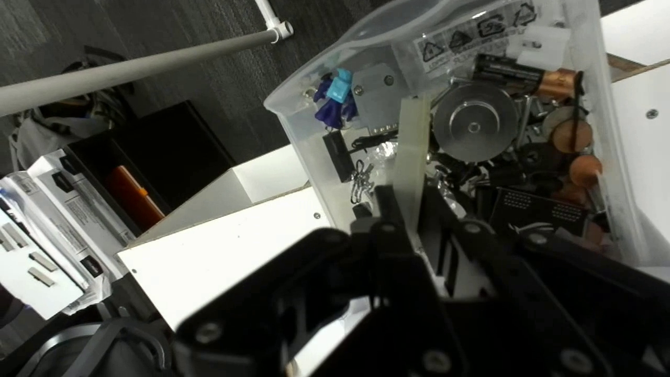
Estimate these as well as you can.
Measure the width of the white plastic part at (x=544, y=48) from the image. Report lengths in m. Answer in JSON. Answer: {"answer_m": 0.022}
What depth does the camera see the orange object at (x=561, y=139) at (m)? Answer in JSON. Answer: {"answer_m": 0.202}
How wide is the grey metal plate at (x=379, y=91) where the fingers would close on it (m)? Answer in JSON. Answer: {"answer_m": 0.029}
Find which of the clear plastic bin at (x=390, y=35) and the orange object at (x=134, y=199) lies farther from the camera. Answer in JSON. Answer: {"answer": "orange object"}
